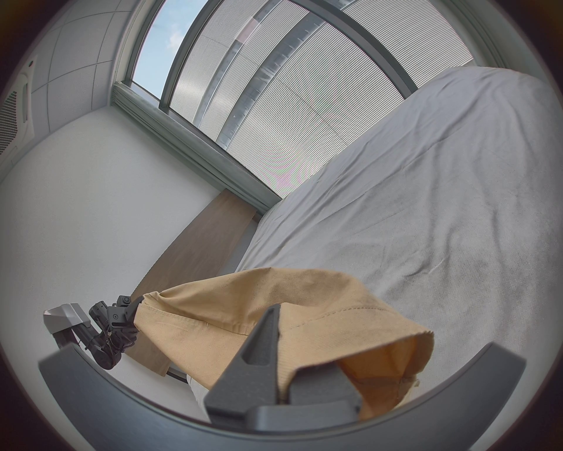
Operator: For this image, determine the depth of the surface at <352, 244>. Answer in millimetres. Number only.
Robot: 360
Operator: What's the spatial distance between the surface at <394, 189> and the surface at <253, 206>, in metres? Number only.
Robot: 1.327
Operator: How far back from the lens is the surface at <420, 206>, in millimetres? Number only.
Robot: 246
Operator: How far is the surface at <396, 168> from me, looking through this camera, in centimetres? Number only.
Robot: 37.4
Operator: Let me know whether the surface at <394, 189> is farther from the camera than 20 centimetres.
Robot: yes
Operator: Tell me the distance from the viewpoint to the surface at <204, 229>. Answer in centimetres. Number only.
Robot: 112.0
